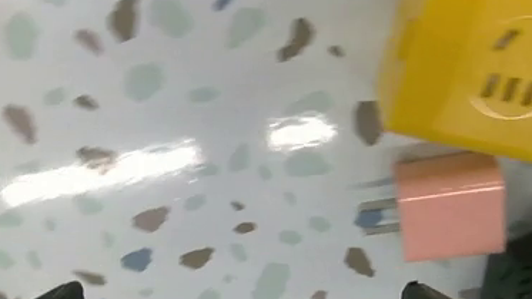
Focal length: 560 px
Which way, left or right, should a helper shove the pink plug seen at (449, 202), as seen by the camera, so the gap between it and the gripper grows? Answer: right
Pushed sideways the short way to the frame's border, which border does the pink plug seen at (449, 202) hit, right or left? Answer: right
If you scatter-plot the objects' pixel coordinates on matplotlib's default y-up axes without inverting them, which of the pink plug seen at (449, 202) or the yellow socket cube seen at (507, 49) is plotted lower? Answer: the yellow socket cube
